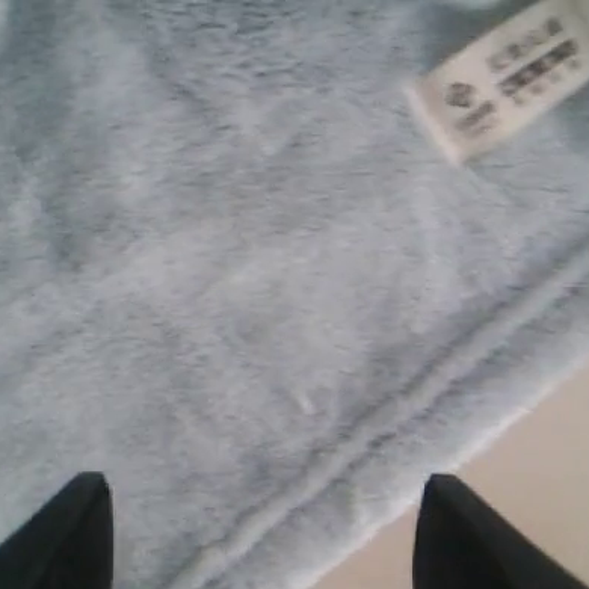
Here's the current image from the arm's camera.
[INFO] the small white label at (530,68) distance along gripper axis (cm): 7.0
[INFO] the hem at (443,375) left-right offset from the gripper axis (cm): right 4.1
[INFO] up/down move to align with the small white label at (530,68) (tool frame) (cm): up 6.9
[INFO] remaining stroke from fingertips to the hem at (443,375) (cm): 5.8
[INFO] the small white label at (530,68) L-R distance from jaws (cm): right 5.7
